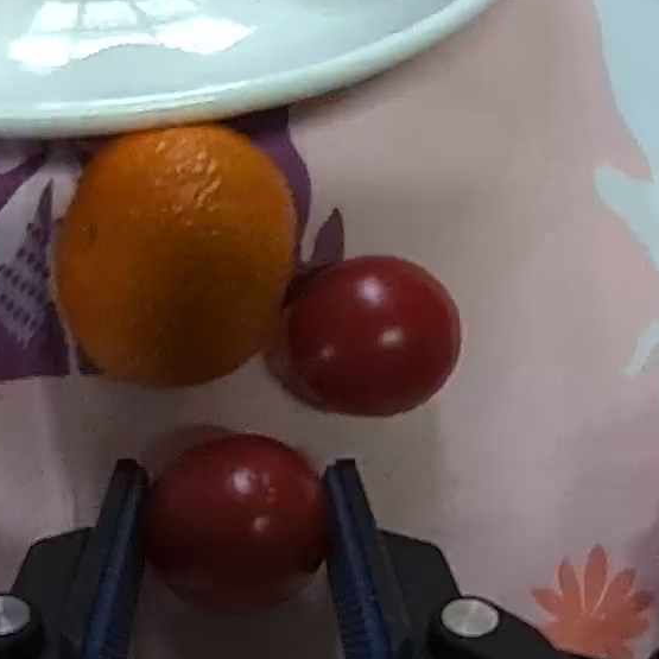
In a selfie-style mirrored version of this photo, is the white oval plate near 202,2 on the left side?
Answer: No.
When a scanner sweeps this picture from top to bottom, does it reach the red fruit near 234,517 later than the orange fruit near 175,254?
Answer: Yes.
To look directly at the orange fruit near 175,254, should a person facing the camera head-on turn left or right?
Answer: Right.
